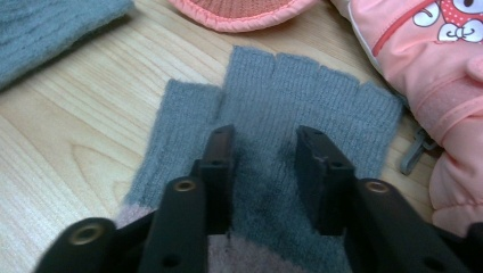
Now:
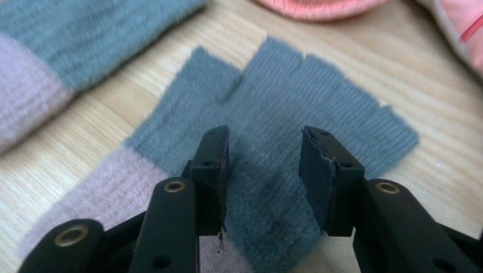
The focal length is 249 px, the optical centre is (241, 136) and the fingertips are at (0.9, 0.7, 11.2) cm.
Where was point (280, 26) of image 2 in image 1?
[202, 38]
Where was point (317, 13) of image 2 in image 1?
[235, 25]
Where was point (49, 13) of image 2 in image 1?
out of view
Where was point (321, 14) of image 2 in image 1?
[240, 26]
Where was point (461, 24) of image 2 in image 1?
[371, 39]
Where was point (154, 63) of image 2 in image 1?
[65, 73]
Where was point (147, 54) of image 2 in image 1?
[59, 63]
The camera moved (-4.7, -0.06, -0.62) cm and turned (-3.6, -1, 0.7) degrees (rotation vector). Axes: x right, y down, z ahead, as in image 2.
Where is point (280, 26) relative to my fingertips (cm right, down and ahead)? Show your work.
Same point in image 1: (202, 38)
Lens distortion: small
Without the rotation = (202, 38) rotated by (3.6, 1, -0.7) degrees = (204, 20)
Shift in x = 204 - 280 = -76 px
Pixels from centre = 204 - 241 = -37 px
Depth = (focal length * move right - pixels from centre * move ahead) / shift = (249 * (-4.7) - (-37) * (-0.62)) / (-76) = (-1170.3 - 22.94) / (-76) = -1193.24 / (-76) = 15.7 cm
Right of the camera = (x - centre x) * depth / focal length = (280 - 241) * 15.7 / 249 = 2.5 cm
Down from the camera = (y - centre y) * depth / focal length = (26 - 136) * 15.7 / 249 = -6.9 cm
Offset = (right, down, depth) - fingertips = (2.5, -6.9, 15.7) - (0.9, 0.7, 11.2) = (1.6, -7.6, 4.5) cm
If I closed now, would that point be between the fingertips? no
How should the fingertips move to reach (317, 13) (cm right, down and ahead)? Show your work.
Same point in image 1: (235, 25)
Lens distortion: small
Without the rotation = (235, 25) rotated by (3.6, 1, -0.7) degrees = (238, 6)
Shift in x = 238 - 317 = -79 px
Pixels from centre = 238 - 241 = -3 px
Depth = (focal length * move right - pixels from centre * move ahead) / shift = (249 * (-4.7) - (-3) * (-0.62)) / (-79) = (-1170.3 - 1.86) / (-79) = -1172.16 / (-79) = 14.8 cm
Right of the camera = (x - centre x) * depth / focal length = (317 - 241) * 14.8 / 249 = 4.5 cm
Down from the camera = (y - centre y) * depth / focal length = (13 - 136) * 14.8 / 249 = -7.3 cm
Offset = (right, down, depth) - fingertips = (4.5, -7.3, 14.8) - (0.9, 0.7, 11.2) = (3.6, -8.0, 3.6) cm
If I closed now, would that point be between the fingertips? no
